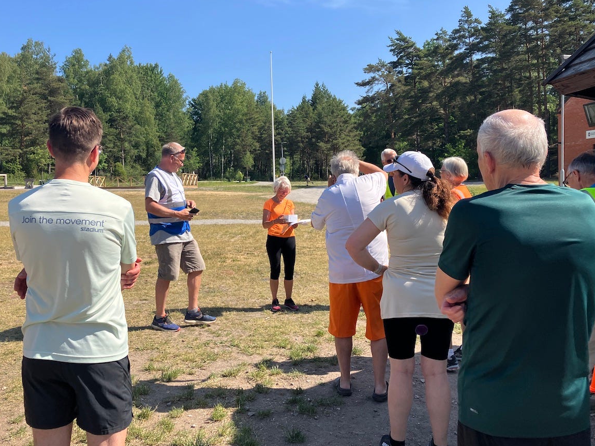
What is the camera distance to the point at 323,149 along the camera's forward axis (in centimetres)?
6521

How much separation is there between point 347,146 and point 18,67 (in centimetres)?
4476

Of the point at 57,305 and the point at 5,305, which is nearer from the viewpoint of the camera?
the point at 57,305

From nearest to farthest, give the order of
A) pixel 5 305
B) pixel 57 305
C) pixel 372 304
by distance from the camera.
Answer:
pixel 57 305, pixel 372 304, pixel 5 305

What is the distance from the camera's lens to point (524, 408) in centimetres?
162

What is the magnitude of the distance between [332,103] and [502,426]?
70.0 m

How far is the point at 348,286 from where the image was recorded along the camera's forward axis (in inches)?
153

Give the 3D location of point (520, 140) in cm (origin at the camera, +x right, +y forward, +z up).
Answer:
(78, 171, 29)

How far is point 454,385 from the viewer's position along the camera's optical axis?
4.31 m

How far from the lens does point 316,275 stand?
8976 mm

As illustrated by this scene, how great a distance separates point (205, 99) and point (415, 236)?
80.3m

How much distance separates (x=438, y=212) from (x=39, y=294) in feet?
7.32

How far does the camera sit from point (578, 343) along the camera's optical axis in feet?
5.47

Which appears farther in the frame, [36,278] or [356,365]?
[356,365]

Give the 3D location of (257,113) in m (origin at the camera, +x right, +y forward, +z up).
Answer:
(-6.63, 79.02, 18.20)

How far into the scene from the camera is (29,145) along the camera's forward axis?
54.4 meters

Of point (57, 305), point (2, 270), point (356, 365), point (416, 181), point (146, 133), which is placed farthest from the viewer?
point (146, 133)

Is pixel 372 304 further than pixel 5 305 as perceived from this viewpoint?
No

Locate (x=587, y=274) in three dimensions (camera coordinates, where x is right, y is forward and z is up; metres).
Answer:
(0.97, 1.65, -0.17)

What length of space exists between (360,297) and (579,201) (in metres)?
2.37

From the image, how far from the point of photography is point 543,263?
1.60m

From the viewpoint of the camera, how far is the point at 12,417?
11.9ft

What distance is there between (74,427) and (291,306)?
11.7ft
